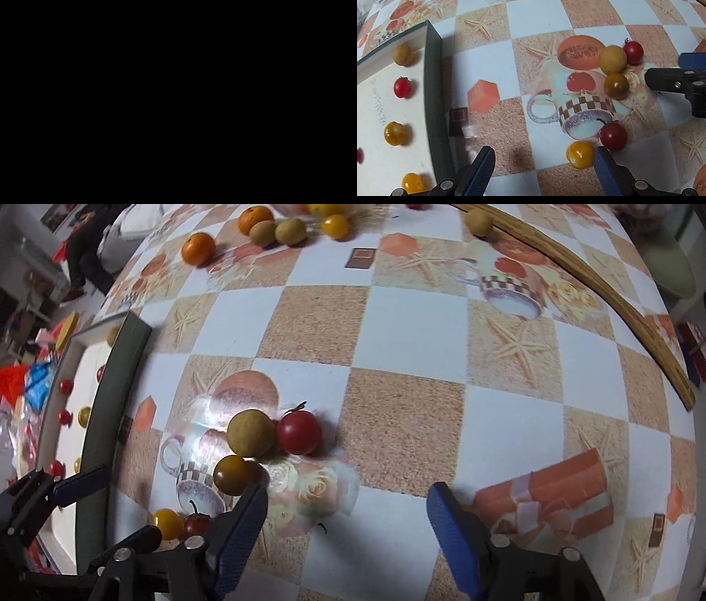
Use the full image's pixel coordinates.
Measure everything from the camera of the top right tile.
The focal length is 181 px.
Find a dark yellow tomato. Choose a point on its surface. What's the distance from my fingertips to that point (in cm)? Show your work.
Where the fingertips would meet: pixel (543, 148), depth ≈ 13.1 cm
Dark yellow tomato: pixel (616, 85), depth ≈ 14.1 cm
Ahead = object depth - fingertip depth = 14.1 - 13.1 = 1.0 cm
Right of the fingertips ≈ 6.0 cm
Down from the fingertips ≈ -4.8 cm
Straight-line distance = sqrt(ahead^2 + right^2 + down^2) = sqrt(1.0^2 + 6.0^2 + (-4.8)^2) = 7.7 cm
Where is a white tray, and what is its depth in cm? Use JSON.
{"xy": [431, 89], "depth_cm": 13.2}
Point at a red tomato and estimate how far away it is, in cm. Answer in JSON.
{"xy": [613, 137], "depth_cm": 12.8}
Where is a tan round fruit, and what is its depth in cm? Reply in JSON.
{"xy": [612, 59], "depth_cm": 14.5}
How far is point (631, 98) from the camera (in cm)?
15.6
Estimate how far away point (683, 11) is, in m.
0.21
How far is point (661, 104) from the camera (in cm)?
15.5
